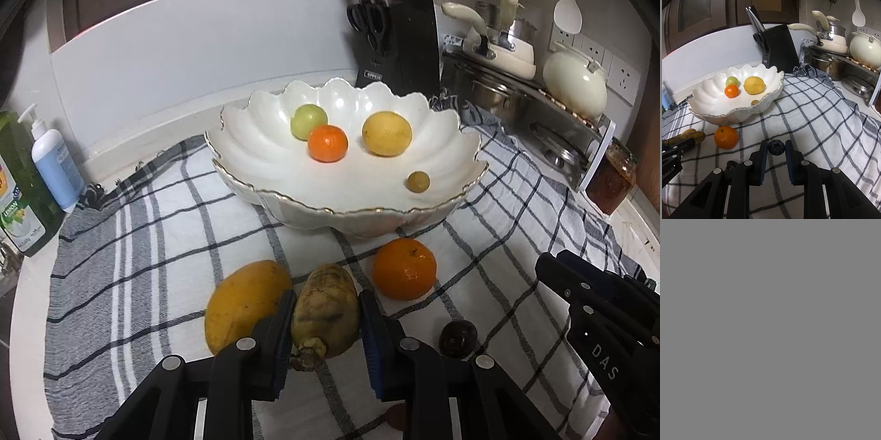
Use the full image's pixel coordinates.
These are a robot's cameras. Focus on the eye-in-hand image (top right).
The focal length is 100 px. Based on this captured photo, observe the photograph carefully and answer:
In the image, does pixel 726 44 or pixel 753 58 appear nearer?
pixel 726 44

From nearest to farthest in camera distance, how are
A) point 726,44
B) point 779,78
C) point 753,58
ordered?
point 779,78 → point 726,44 → point 753,58

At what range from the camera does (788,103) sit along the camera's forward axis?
0.934ft

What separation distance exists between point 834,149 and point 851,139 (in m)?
0.059

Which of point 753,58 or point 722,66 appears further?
point 753,58

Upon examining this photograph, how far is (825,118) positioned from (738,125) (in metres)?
0.210

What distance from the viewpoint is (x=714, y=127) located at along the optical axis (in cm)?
23.2

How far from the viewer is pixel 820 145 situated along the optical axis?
17.8 centimetres

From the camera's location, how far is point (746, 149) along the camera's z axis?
0.603 feet

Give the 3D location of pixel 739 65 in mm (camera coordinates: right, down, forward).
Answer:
(-155, -210, 450)

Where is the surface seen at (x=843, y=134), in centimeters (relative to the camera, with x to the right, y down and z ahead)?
(16.1, 5.3, 18.8)

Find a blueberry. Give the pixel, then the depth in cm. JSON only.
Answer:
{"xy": [776, 147], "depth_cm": 11.3}

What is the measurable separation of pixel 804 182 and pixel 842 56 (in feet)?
1.471

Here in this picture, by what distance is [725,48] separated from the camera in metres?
0.375

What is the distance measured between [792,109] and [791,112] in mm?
17

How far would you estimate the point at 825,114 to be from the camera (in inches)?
9.56

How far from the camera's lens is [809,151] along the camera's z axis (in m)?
0.172

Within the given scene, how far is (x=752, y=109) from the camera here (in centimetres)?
19.2
